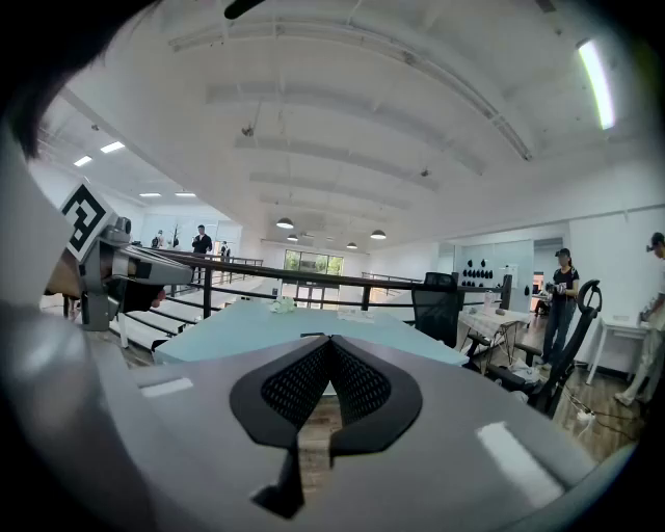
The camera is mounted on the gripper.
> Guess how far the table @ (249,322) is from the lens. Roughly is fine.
Roughly 0.7 m.
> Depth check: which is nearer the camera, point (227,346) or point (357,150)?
Point (227,346).
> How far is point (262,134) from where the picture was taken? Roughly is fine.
Roughly 2.7 m.
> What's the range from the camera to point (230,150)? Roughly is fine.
Roughly 2.9 m.
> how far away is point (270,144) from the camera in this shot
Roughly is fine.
Roughly 3.0 m.
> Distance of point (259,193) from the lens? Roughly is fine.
Roughly 5.0 m.
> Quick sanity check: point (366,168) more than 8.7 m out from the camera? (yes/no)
No.
